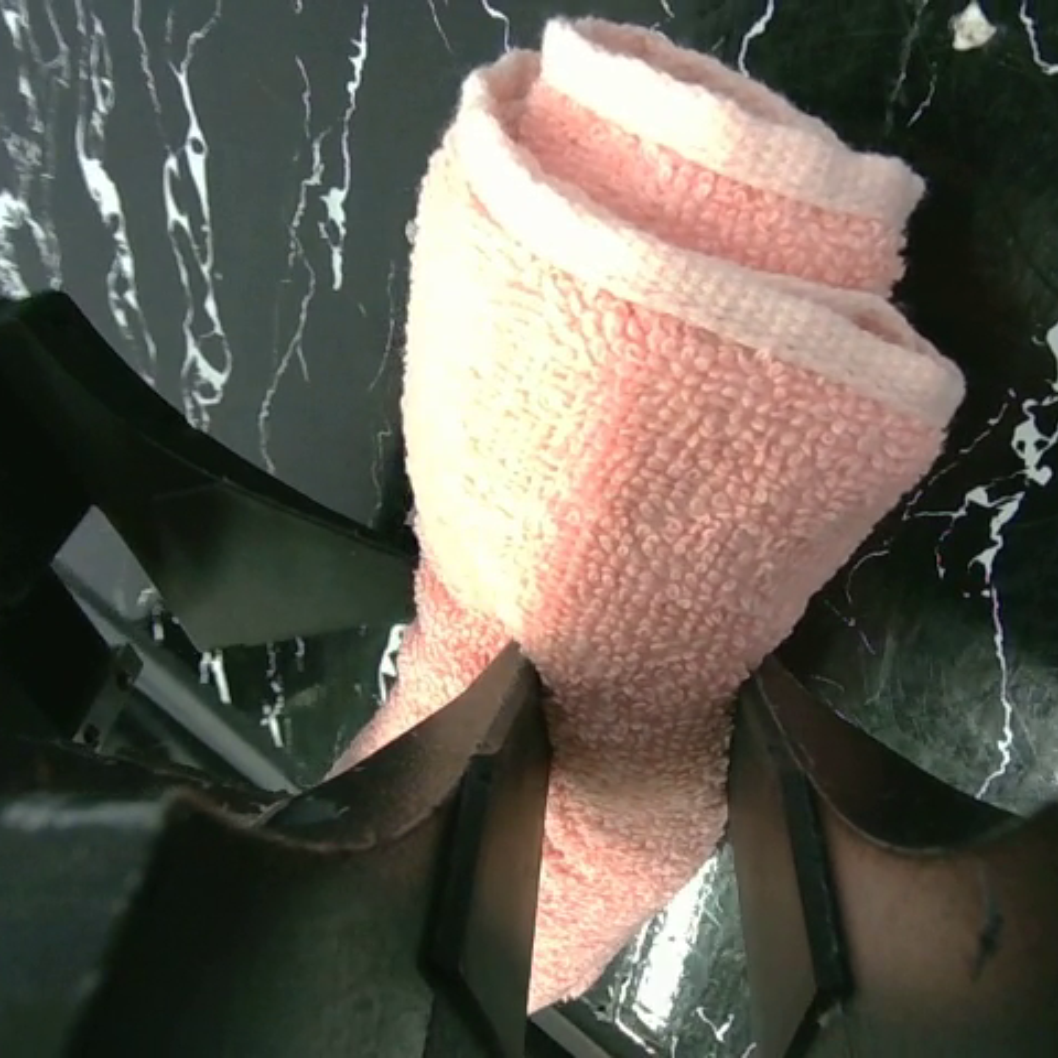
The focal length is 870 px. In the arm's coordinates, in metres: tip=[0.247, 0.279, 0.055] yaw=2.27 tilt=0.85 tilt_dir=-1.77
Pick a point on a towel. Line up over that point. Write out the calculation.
Towel: pixel (673, 397)
Spot straight below the gripper: (759, 587)
Offset right in the image ≈ 0.027 m (measured parallel to the ground, though from here the point appears left of the landing spot)
Offset up in the image ≈ 0.046 m
Image right, in the arm's axes = (cos(yaw), sin(yaw)) = (cos(2.27), sin(2.27)) = (-0.644, 0.765)
Image up, in the arm's axes = (-sin(yaw), cos(yaw)) = (-0.765, -0.644)
Move = offset right * image right + offset up * image up = 0.027 * (-0.644, 0.765) + 0.046 * (-0.765, -0.644) = (-0.053, -0.009) m
Target = tip + move = (0.247, 0.279) + (-0.053, -0.009) = (0.194, 0.270) m
Length of the move = sqrt((-0.053)^2 + (-0.009)^2) = 0.054 m
Lined up before moving (within 0.02 m)? 0.054 >= 0.02, so no
